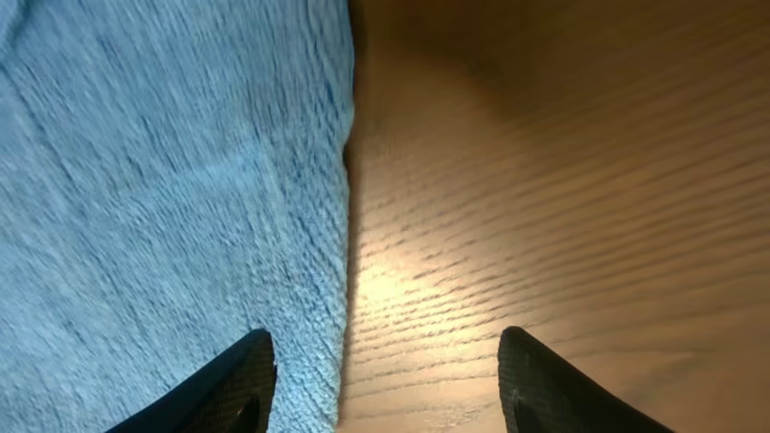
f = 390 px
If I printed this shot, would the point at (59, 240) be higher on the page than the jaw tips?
Yes.
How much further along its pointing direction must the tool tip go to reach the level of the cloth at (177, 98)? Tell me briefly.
The approach depth from the fingertips to the cloth at (177, 98) is about 0.076 metres.
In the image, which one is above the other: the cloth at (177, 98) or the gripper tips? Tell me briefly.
In the image, the cloth at (177, 98) is above the gripper tips.
